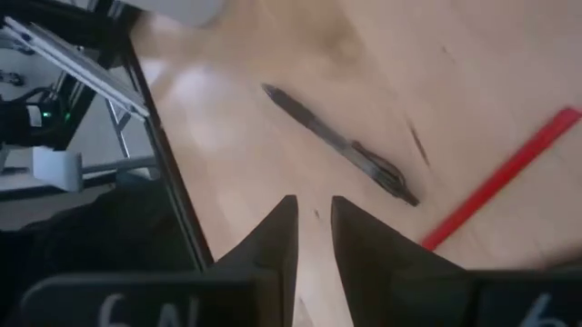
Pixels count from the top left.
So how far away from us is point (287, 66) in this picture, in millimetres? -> roughly 229 mm
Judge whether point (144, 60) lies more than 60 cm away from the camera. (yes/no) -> no
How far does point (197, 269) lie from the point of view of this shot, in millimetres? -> roughly 306 mm
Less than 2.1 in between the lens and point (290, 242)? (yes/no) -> no
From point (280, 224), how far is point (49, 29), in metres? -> roughly 0.38 m
